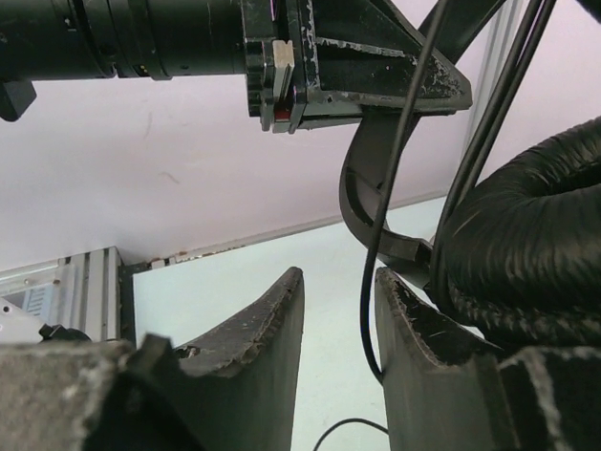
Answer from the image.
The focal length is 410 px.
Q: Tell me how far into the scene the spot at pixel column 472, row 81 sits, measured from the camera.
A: About 760 millimeters from the camera.
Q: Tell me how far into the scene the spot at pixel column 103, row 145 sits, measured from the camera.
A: About 639 millimeters from the camera.
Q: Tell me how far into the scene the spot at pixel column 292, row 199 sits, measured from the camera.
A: About 804 millimeters from the camera.
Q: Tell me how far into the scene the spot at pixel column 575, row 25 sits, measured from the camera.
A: About 577 millimeters from the camera.
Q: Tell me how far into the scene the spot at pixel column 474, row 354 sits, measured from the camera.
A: About 68 millimeters from the camera.
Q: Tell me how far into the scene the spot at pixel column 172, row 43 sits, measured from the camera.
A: About 161 millimeters from the camera.
